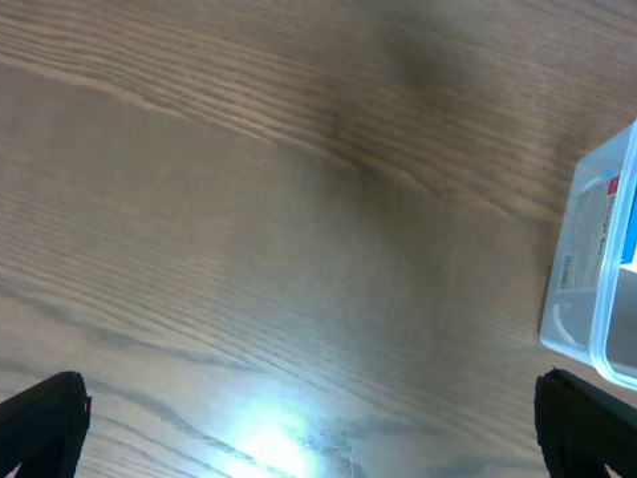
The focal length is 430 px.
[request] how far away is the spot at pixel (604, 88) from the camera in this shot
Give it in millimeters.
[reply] 371 millimeters
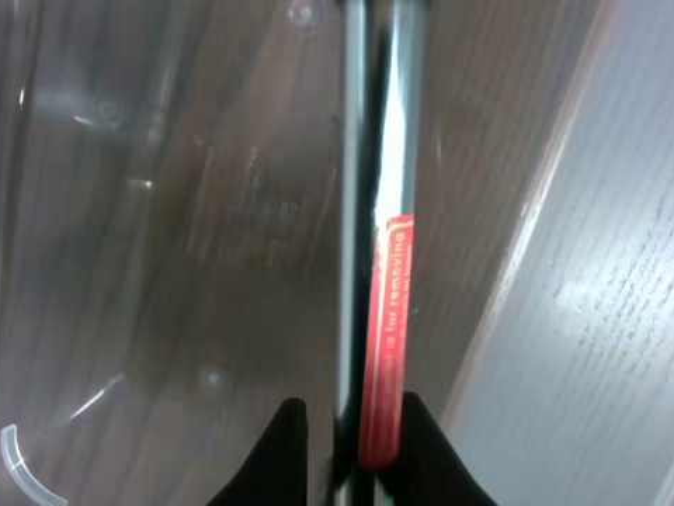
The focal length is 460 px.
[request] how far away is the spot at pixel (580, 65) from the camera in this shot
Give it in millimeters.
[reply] 127 millimeters
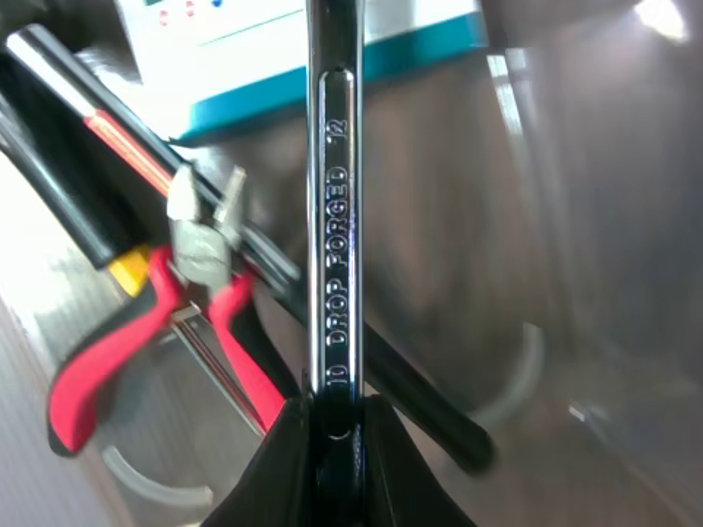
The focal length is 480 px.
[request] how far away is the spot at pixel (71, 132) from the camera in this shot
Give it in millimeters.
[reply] 125 millimeters
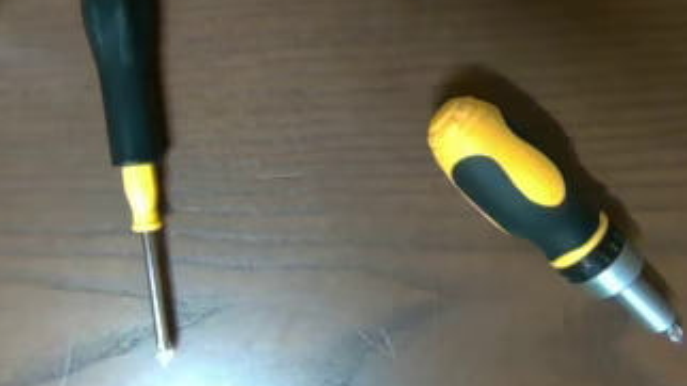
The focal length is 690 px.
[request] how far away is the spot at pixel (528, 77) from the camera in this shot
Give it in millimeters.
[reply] 251 millimeters
